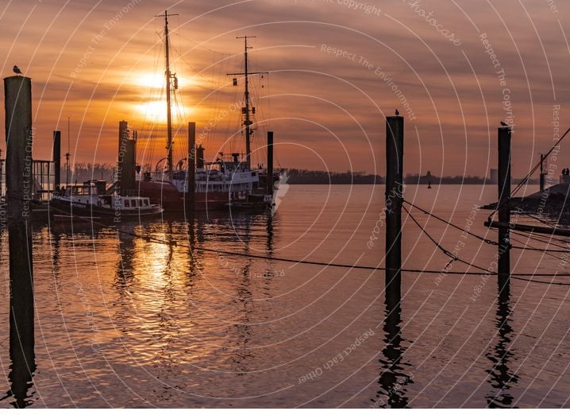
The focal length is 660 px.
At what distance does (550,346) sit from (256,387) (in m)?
8.71

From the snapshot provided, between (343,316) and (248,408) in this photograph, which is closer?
(248,408)

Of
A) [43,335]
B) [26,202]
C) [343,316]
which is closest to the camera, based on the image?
[26,202]

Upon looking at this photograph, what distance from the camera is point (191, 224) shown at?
6435cm

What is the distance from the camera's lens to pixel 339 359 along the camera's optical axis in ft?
54.4

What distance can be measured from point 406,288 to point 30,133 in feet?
61.8

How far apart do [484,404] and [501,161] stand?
9512 millimetres

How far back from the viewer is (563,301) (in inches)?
964

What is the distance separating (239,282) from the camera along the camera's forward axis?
29192 mm

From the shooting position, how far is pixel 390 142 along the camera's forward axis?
642 inches

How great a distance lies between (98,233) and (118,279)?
28015 millimetres

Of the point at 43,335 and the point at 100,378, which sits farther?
the point at 43,335

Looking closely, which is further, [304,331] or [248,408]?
[304,331]

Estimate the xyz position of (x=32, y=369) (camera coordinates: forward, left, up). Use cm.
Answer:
(1487, 574, -368)

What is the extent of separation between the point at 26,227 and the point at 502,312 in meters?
15.9

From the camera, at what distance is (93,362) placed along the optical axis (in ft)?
51.6

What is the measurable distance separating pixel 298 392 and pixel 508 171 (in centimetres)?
1078

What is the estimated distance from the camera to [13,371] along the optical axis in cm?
1471

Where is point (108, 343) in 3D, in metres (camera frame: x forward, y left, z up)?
(17.63, 4.76, -3.67)

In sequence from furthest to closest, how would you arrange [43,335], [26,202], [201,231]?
[201,231], [43,335], [26,202]

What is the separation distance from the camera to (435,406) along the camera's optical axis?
43.2 feet

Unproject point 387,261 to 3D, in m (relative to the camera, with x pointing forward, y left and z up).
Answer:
(17.26, -2.70, -1.43)

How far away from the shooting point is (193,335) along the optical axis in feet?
61.7
